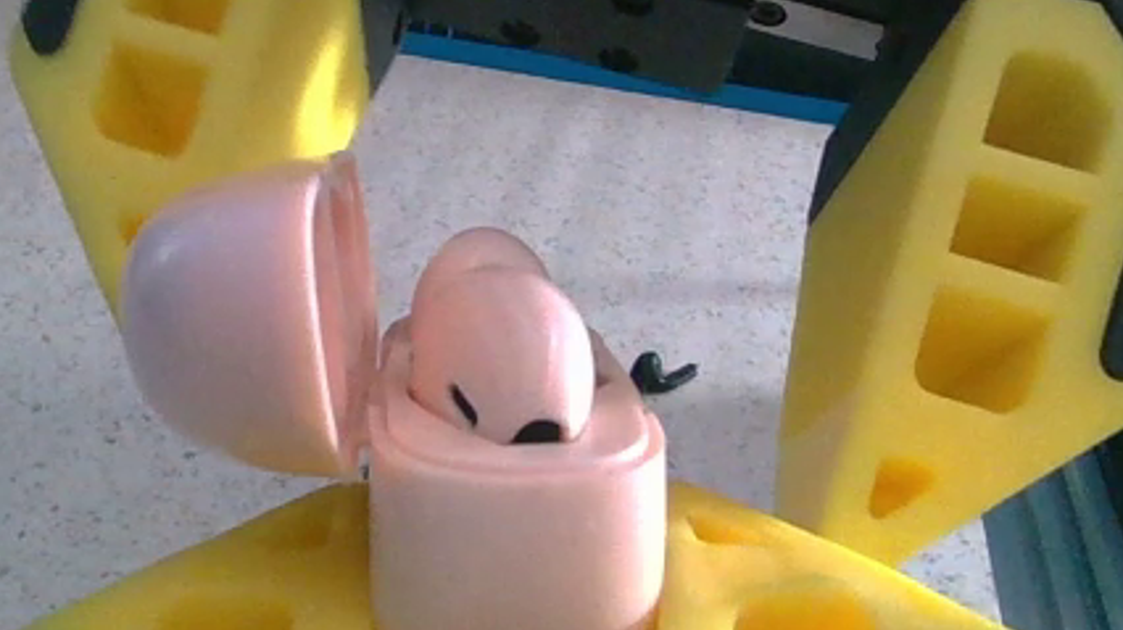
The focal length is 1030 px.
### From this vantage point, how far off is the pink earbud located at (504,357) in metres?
0.067 m

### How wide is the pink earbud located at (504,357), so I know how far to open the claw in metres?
0.012 m

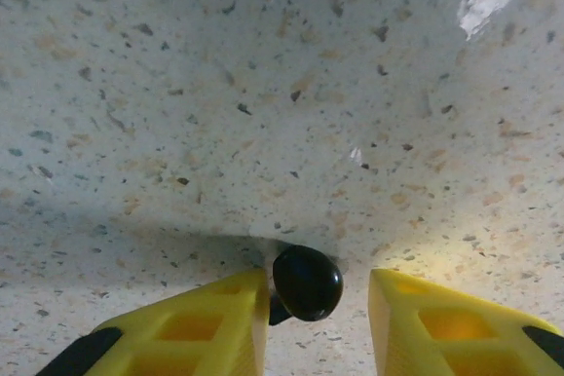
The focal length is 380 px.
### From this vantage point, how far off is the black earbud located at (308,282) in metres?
0.082 m

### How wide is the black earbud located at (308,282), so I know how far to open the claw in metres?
0.015 m

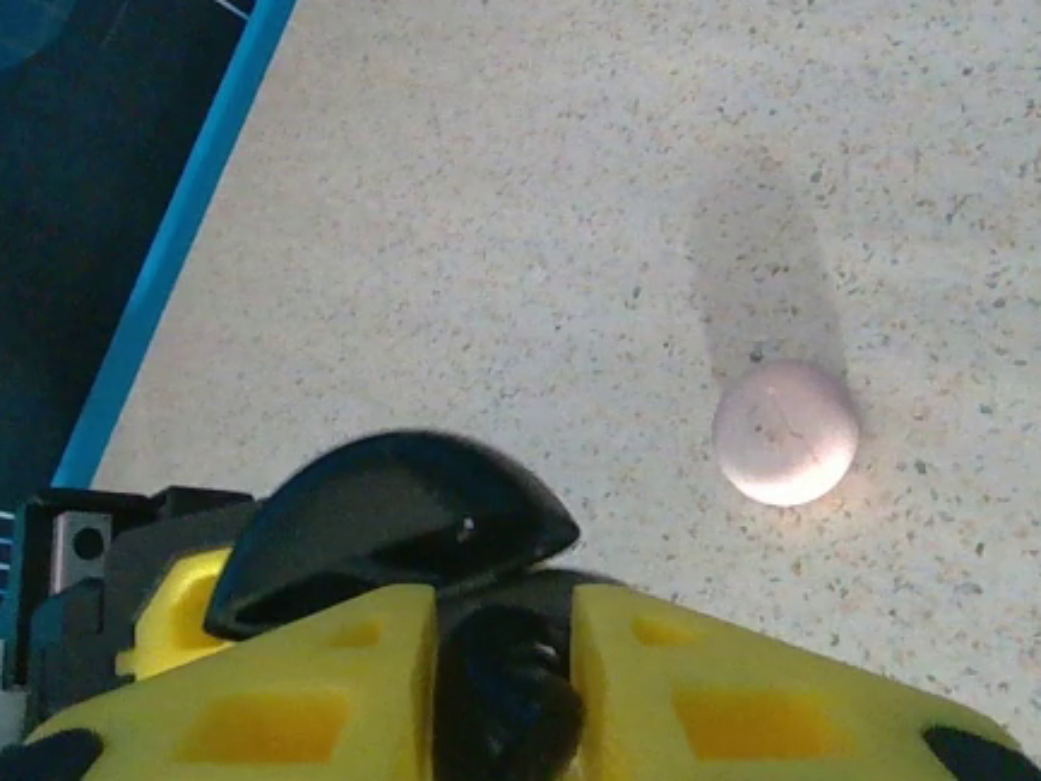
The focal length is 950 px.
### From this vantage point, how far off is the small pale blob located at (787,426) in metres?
0.308 m

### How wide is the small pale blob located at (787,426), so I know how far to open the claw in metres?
0.049 m

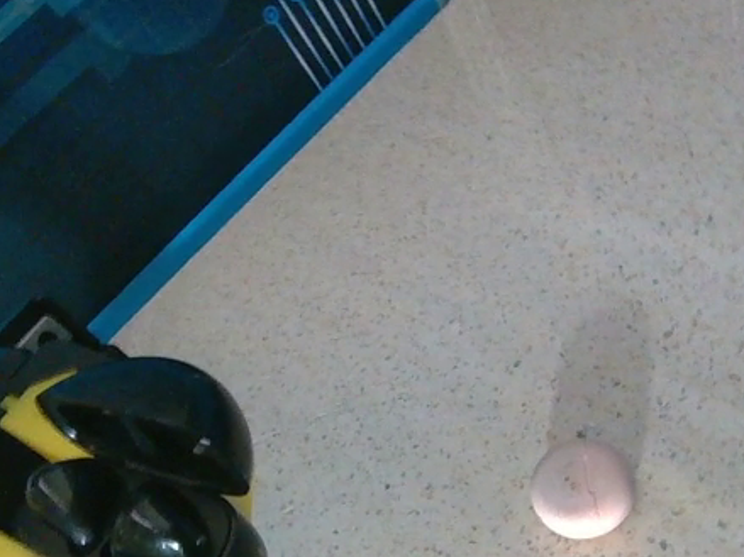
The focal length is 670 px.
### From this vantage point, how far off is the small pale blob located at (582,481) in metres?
0.310 m

